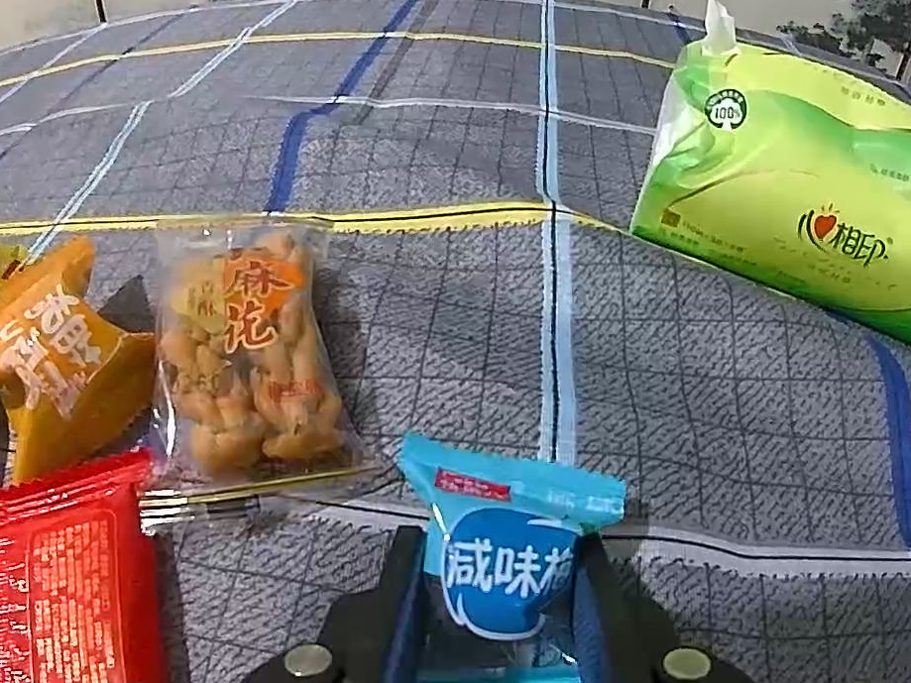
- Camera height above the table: 12.3 cm
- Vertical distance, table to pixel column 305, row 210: 0.0 cm
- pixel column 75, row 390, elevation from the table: 2.0 cm
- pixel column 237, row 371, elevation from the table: 2.1 cm
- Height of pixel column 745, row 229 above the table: 2.3 cm
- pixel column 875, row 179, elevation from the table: 4.9 cm
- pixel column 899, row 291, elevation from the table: 2.2 cm
